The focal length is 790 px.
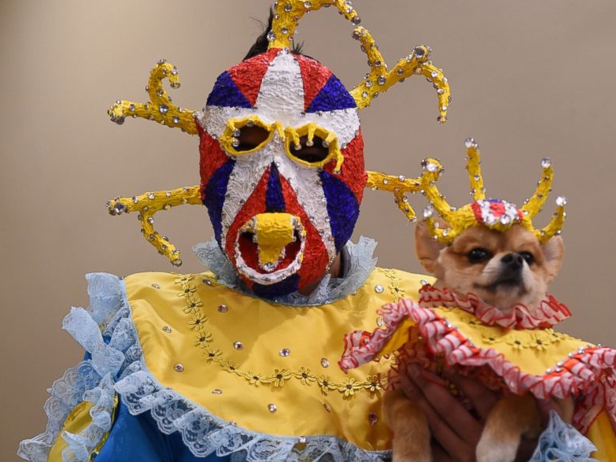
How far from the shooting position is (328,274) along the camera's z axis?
1274 mm

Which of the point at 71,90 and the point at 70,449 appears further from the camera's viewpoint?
the point at 71,90

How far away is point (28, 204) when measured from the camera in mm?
2149

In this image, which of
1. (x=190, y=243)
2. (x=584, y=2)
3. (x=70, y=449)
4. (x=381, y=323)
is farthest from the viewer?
(x=190, y=243)

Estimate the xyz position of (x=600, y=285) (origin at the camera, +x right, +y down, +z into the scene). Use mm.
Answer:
(582, 108, 1562)

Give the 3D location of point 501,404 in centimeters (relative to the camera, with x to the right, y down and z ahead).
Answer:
(23, 21, 95)

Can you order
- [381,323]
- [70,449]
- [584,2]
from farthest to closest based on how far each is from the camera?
1. [584,2]
2. [381,323]
3. [70,449]

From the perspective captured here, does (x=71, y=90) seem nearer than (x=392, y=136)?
No

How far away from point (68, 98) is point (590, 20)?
131 cm

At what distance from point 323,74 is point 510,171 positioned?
58 centimetres

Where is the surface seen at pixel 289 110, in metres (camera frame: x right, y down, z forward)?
(-0.03, -0.18, 1.20)

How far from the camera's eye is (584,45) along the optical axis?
5.19ft

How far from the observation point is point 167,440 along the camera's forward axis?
1.09m

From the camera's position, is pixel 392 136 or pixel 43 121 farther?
pixel 43 121

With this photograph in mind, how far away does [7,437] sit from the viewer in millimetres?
2100

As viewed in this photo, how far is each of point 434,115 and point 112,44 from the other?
34.1 inches

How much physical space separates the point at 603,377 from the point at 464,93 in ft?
2.94

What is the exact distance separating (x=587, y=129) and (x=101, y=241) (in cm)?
120

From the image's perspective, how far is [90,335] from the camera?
3.74 ft

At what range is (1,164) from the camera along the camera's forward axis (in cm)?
219

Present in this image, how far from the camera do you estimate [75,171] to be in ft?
6.85

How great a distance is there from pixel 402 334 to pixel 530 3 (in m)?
0.93

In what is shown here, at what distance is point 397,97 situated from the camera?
5.88 ft
